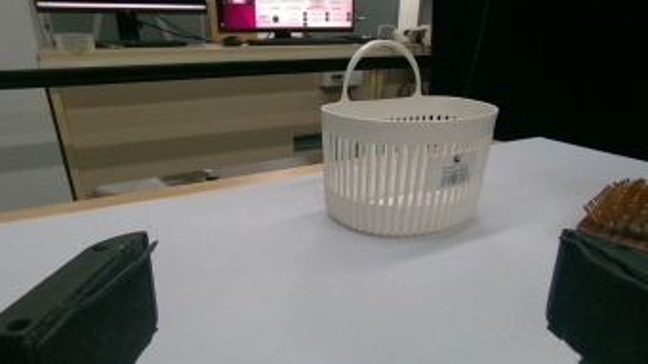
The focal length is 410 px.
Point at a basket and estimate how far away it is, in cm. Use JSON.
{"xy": [406, 143], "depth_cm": 31.7}
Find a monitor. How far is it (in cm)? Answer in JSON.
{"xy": [281, 14], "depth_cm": 174.9}
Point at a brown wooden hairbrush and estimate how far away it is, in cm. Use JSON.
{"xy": [643, 216], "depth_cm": 31.6}
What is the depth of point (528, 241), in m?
0.35
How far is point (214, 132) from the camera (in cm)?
149.9
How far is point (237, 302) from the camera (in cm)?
27.6
